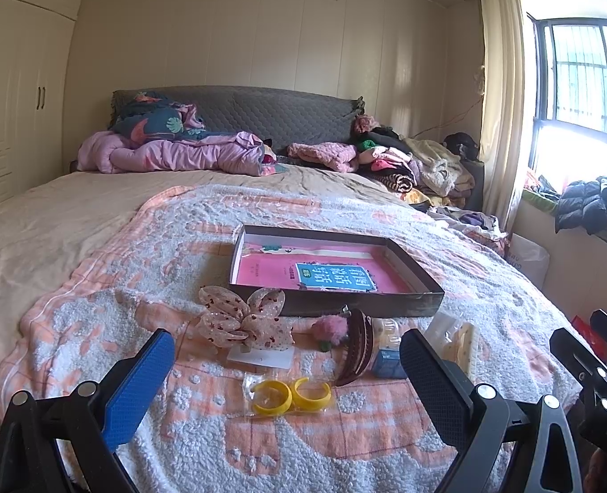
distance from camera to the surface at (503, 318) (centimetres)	37
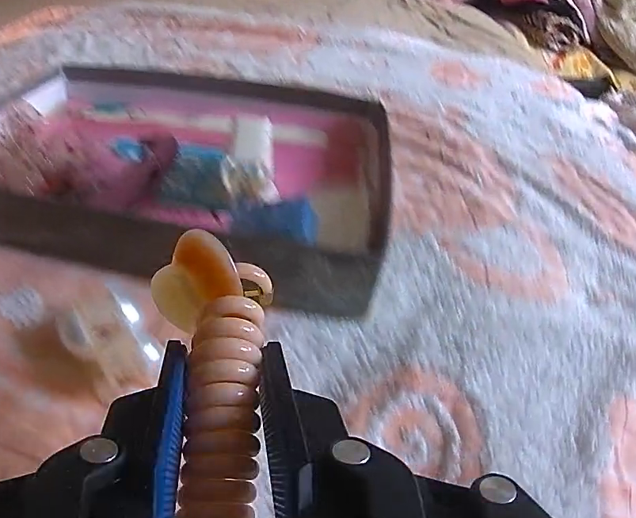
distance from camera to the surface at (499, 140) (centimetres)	47
